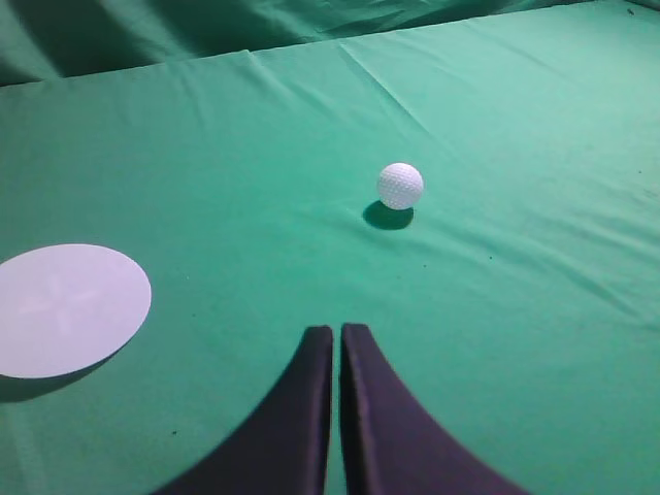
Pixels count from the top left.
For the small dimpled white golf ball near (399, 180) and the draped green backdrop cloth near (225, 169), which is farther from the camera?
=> the draped green backdrop cloth
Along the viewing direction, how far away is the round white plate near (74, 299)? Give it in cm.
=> approximately 35.9 cm
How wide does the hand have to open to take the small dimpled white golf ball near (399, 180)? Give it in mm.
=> approximately 38 mm
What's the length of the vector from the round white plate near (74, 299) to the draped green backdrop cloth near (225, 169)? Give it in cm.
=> approximately 18.9 cm
